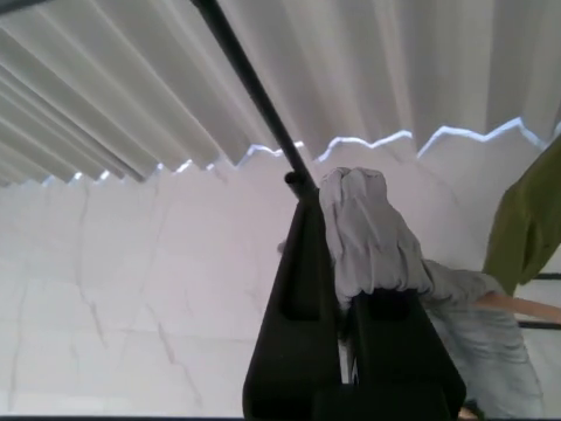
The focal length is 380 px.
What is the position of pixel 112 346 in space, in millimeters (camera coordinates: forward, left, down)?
(1501, 660, 537)

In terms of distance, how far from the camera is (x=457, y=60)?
110.5 cm

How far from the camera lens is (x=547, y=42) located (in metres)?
0.991

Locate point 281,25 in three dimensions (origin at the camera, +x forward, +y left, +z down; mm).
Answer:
(1112, -2, -548)

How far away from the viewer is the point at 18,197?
2222mm

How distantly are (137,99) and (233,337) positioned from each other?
95.8cm

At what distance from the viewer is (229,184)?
1.701 metres

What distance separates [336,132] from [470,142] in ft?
1.672

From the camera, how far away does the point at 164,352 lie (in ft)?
4.632

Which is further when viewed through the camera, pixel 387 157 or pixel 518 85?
pixel 387 157

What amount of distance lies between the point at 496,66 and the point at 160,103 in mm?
1167

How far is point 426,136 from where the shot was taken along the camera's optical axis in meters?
1.407

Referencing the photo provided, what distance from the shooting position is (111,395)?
1392 millimetres

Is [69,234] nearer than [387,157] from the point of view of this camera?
No

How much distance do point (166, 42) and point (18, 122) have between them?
902 millimetres

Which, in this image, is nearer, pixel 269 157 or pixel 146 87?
pixel 146 87

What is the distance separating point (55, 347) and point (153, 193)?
2.540ft

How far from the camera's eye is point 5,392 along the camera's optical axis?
1.561 meters

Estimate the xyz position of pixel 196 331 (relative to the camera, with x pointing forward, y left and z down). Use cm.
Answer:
(141.7, 31.1, 45.3)

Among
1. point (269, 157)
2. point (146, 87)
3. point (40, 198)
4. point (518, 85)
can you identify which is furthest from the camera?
point (40, 198)

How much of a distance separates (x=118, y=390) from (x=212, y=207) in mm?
786

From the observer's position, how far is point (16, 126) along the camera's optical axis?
1.694 metres

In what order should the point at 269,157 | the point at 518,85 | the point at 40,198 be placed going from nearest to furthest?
the point at 518,85 → the point at 269,157 → the point at 40,198
